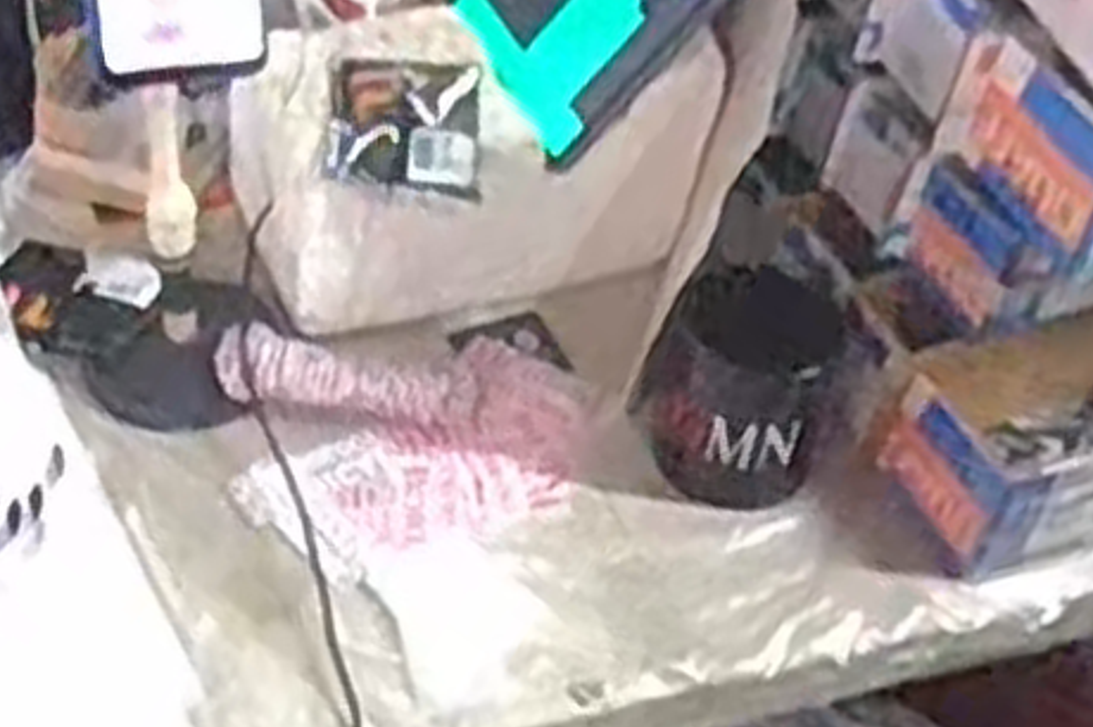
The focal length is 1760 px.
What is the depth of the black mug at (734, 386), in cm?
89.6
